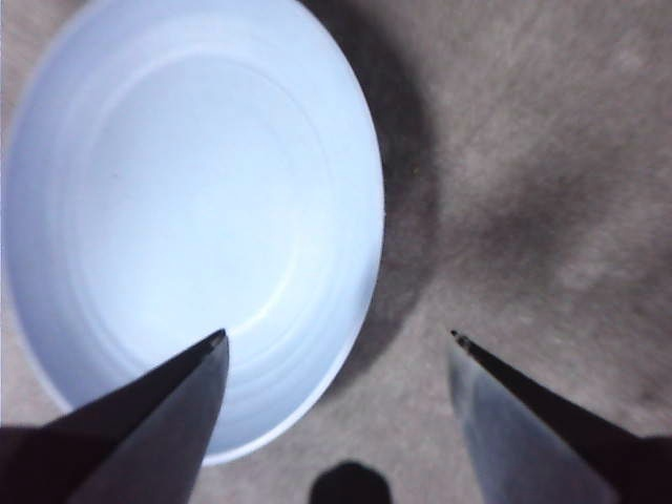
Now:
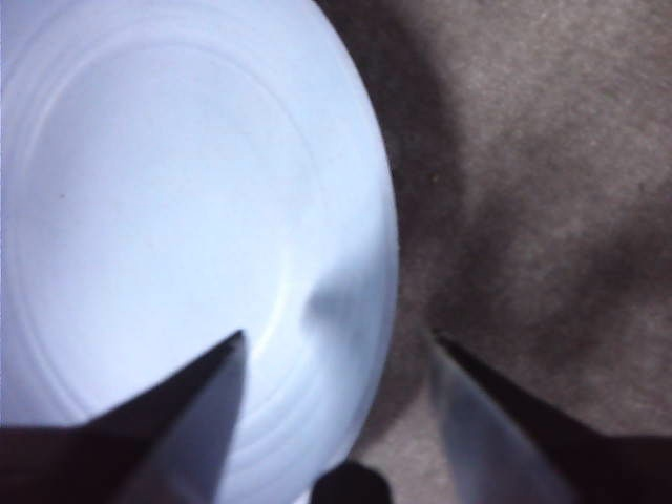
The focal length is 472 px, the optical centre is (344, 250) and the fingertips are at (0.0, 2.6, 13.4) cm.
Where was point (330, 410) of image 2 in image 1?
[319, 353]
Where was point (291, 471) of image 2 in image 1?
[281, 403]
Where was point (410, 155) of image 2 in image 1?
[397, 152]
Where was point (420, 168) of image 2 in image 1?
[404, 162]
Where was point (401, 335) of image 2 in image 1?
[385, 289]
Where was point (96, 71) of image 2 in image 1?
[150, 79]
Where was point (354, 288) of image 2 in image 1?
[349, 261]
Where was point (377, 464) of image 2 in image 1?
[360, 390]
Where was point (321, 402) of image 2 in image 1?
[312, 350]
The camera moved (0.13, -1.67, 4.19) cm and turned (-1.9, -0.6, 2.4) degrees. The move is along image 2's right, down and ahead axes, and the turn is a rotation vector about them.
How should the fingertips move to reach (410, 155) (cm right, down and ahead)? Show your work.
In image 1: (397, 152)
Lens distortion: small
Without the rotation = (397, 152) rotated by (1.9, 0.6, -2.4) degrees = (398, 133)
Parallax in y = 133 − 155 = -22 px
Pixels from centre = 133 − 250 = -117 px
Depth = (focal length × move down − pixels from centre × move ahead) / parallax = (472 × (-1.67) − (-117) × 4.19) / (-22) = (-788.24 − (-490.23)) / (-22) = -298.01 / (-22) = 13.5 cm
Right of the camera = (x − centre x) × depth / focal length = (410 − 344) × 13.5 / 472 = 1.9 cm
Down from the camera = (y − centre y) × depth / focal length = (155 − 250) × 13.5 / 472 = -2.7 cm
From the fingertips = (right, down, depth) − fingertips = (1.9, -2.7, 13.5) − (0.0, 2.6, 13.4) = (1.9, -5.3, 0.1) cm
Between the fingers? no
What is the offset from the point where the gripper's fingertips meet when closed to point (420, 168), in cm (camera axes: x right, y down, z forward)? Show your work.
In image 1: (404, 162)
Lens distortion: small
Without the rotation = (404, 162) rotated by (1.9, 0.6, -2.4) degrees = (405, 143)
Parallax in y = 143 − 168 = -25 px
Pixels from centre = 143 − 250 = -107 px
Depth = (focal length × move down − pixels from centre × move ahead) / parallax = (472 × (-1.67) − (-107) × 4.19) / (-25) = (-788.24 − (-448.33)) / (-25) = -339.91 / (-25) = 13.6 cm
Right of the camera = (x − centre x) × depth / focal length = (420 − 344) × 13.6 / 472 = 2.2 cm
Down from the camera = (y − centre y) × depth / focal length = (168 − 250) × 13.6 / 472 = -2.4 cm
From the fingertips = (right, down, depth) − fingertips = (2.2, -2.4, 13.6) − (0.0, 2.6, 13.4) = (2.2, -5.0, 0.2) cm
Between the fingers? no
